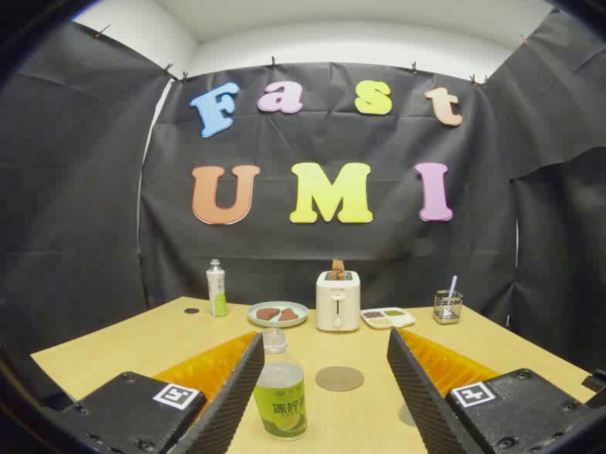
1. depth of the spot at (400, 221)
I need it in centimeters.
97.6 cm
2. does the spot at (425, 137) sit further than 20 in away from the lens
Yes
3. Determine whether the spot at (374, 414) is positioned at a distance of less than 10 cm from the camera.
No
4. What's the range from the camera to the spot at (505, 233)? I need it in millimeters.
870 mm
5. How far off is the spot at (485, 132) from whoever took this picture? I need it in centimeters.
93.9 cm
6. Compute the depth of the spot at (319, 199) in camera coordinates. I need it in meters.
1.023 m
